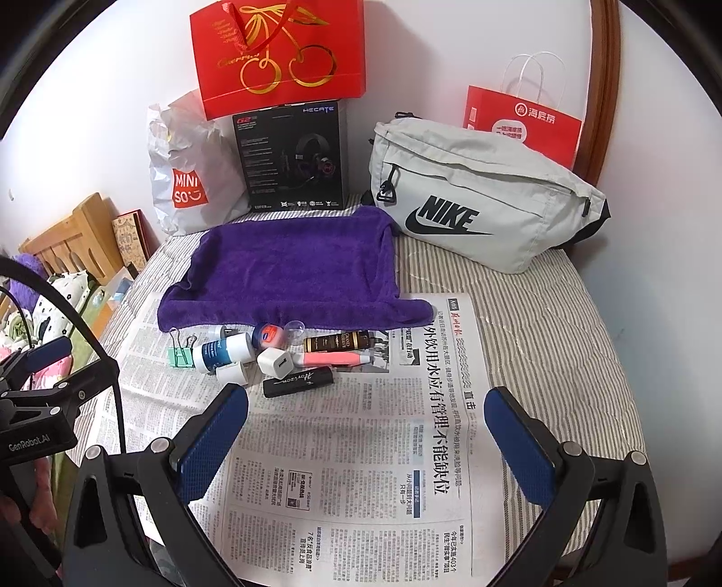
Which is further off, pixel (327,142) or the black stick at pixel (298,382)? Pixel (327,142), I'd say.
I need to know if pixel (229,351) is closer than 40 cm to the camera. Reply YES or NO. YES
What's the z-distance of pixel (209,365) from the camera? I need it in cm. Looks like 28.9 cm.
Need depth of pixel (163,328) from the camera. I need it in cm. It's about 34.6 cm away.
Which object, pixel (162,492) or pixel (318,365), has more distance to the camera? Pixel (318,365).
What's the spatial distance between pixel (327,142) and the black stick at pixel (298,382)? I need it in cm. Approximately 41.6 cm.
In this picture, how far from the camera is pixel (410,69)? I need it in cm. Pixel (410,69) sits about 39.4 cm away.
Measure how far pixel (229,351) and pixel (162,492) are from each other. I need it in cm. ~27.4 cm
